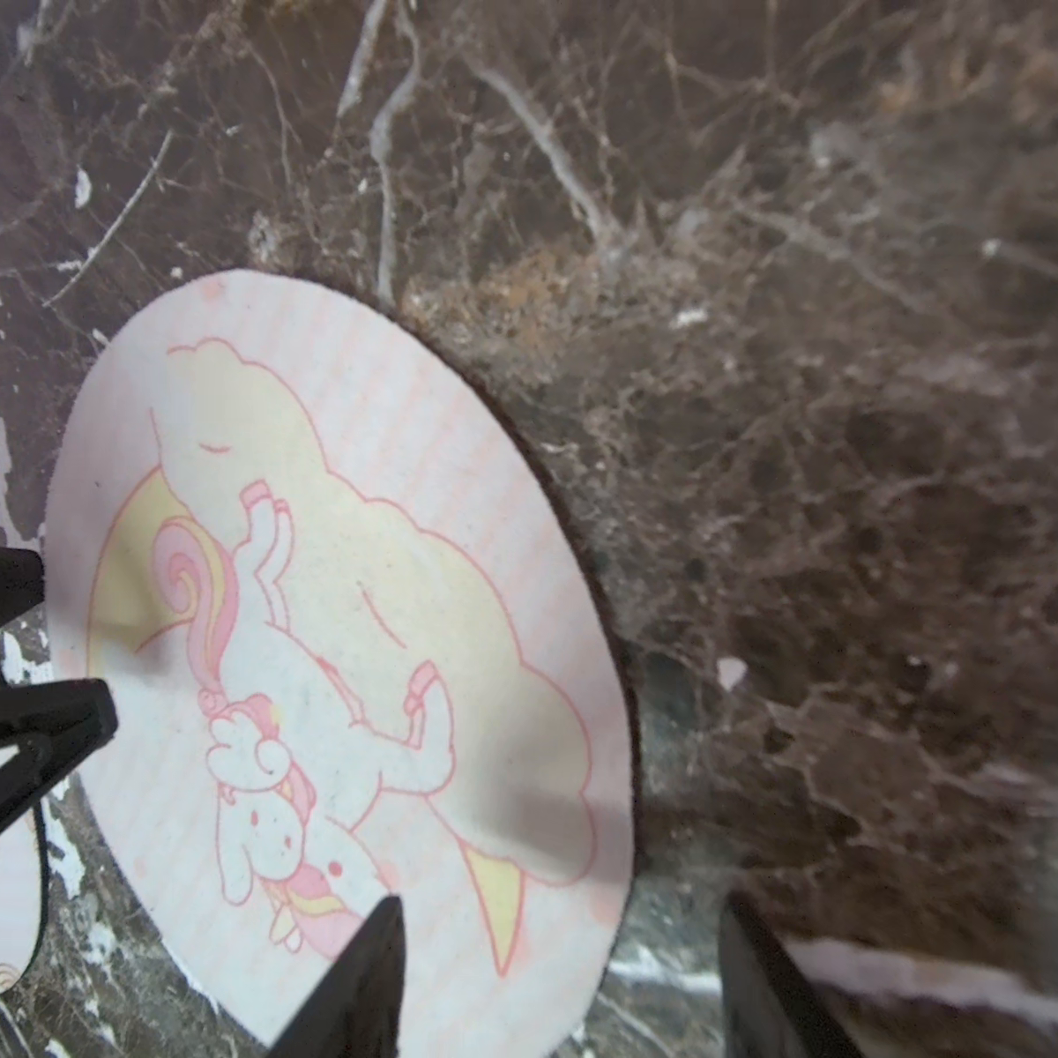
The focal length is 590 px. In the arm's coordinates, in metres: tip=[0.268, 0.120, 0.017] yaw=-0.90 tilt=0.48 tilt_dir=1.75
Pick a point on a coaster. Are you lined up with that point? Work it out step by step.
Coaster: pixel (319, 585)
Spot straight below the gripper: (611, 824)
Error right in the picture ≈ -0.068 m
Error up in the picture ≈ 0.031 m
Picture right, in the arm's axes = (cos(yaw), sin(yaw)) = (cos(-0.90), sin(-0.90)) = (0.622, -0.783)
Picture up, in the arm's axes = (-sin(yaw), cos(yaw)) = (0.783, 0.622)
Move = error right × picture right + error up × picture up = -0.068 × (0.622, -0.783) + 0.031 × (0.783, 0.622) = (-0.018, 0.073) m
New position = tip + move = (0.268, 0.120) + (-0.018, 0.073) = (0.250, 0.193) m
Distance to move = √((-0.018)² + 0.073²) = 0.075 m
Lined up (within 0.02 m)? 0.075 ≥ 0.02, so no
